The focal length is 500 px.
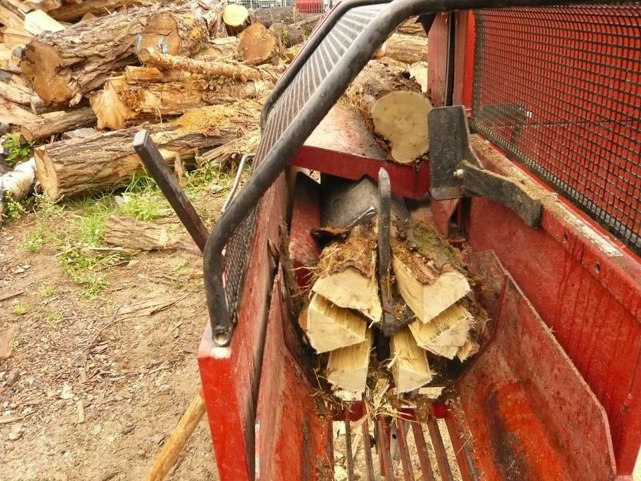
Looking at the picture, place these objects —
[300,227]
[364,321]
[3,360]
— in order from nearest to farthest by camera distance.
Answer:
[364,321], [300,227], [3,360]

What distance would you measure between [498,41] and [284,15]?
7577mm

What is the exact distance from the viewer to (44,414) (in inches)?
111

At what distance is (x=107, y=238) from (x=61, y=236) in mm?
630

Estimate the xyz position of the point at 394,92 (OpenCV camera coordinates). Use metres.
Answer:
(0.36, -0.71, 2.40)

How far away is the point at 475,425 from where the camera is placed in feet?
6.21

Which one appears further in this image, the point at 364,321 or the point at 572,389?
the point at 364,321

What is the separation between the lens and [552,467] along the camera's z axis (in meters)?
1.51

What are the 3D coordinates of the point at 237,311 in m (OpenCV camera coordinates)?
(-0.22, 0.19, 1.34)

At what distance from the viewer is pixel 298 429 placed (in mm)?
1760

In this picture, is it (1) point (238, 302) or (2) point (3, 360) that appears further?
(2) point (3, 360)

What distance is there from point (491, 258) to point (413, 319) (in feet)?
1.60

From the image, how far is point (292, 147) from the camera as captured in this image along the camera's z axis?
3.58ft

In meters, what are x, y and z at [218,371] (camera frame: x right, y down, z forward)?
(-0.25, 0.32, 1.22)

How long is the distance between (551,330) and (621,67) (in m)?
0.82

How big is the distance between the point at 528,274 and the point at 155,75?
15.4 feet

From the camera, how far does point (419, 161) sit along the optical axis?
2.46m

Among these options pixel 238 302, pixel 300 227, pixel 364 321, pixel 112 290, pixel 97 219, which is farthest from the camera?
pixel 97 219

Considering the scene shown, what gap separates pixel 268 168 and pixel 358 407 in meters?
1.29

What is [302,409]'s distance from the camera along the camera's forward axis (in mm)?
1867

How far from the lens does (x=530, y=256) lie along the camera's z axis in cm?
181

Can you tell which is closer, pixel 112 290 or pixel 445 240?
pixel 445 240

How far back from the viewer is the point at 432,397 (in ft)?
6.67
